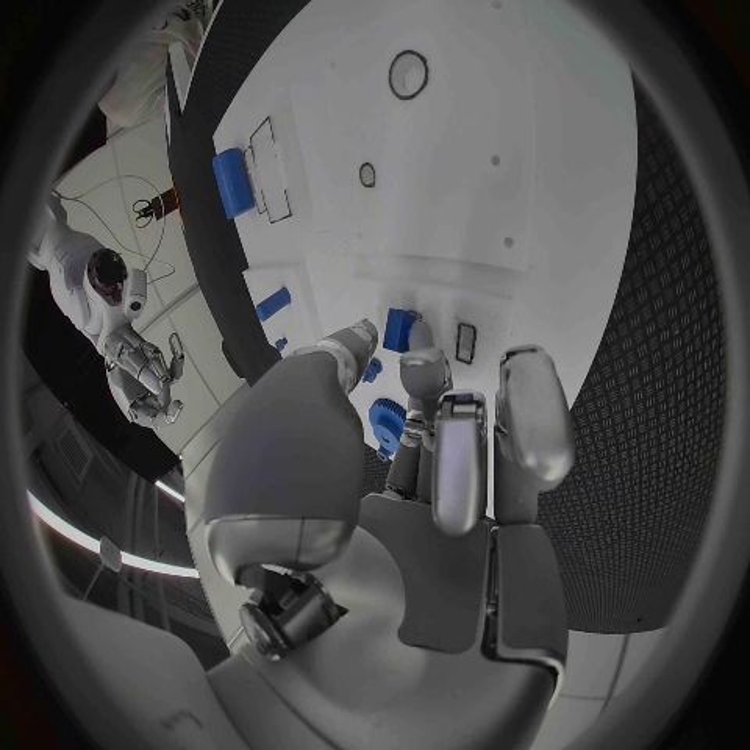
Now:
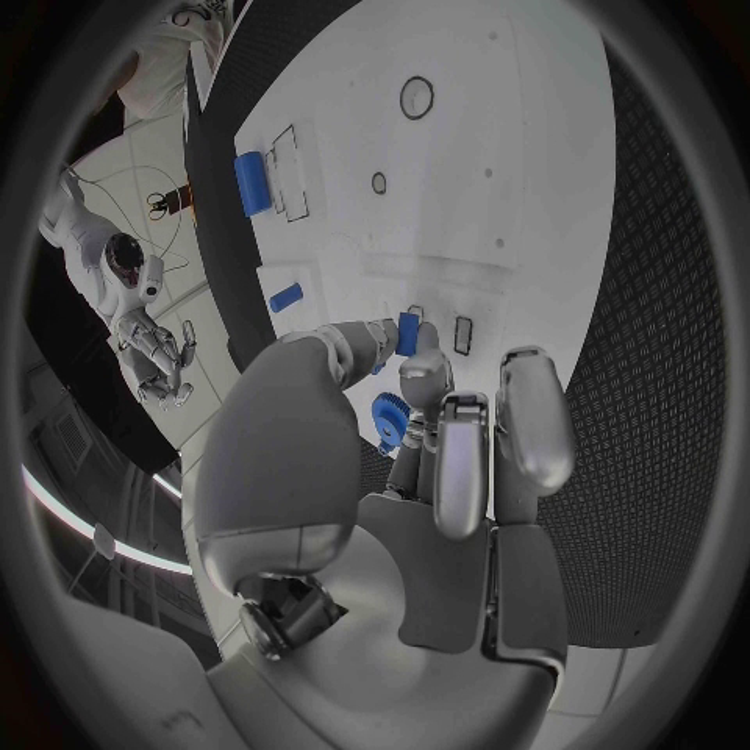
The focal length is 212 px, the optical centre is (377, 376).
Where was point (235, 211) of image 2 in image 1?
[217, 214]
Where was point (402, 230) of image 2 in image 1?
[395, 228]
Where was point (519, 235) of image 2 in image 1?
[530, 233]
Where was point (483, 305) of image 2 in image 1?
[488, 311]
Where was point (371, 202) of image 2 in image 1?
[359, 197]
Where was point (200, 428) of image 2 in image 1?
[200, 431]
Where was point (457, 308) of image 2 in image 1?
[459, 314]
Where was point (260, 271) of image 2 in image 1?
[246, 274]
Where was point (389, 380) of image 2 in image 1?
[386, 387]
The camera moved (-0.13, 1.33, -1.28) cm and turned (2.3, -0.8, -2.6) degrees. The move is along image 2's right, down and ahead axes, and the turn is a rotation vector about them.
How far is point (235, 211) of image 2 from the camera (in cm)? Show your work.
Match in image 1: (217, 214)
Lens distortion: too large to triangulate
Depth by eye ≈ 29.2 cm
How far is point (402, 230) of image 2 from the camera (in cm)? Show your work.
Match in image 1: (395, 228)
Lens distortion: too large to triangulate
Depth by eye ≈ 12.7 cm
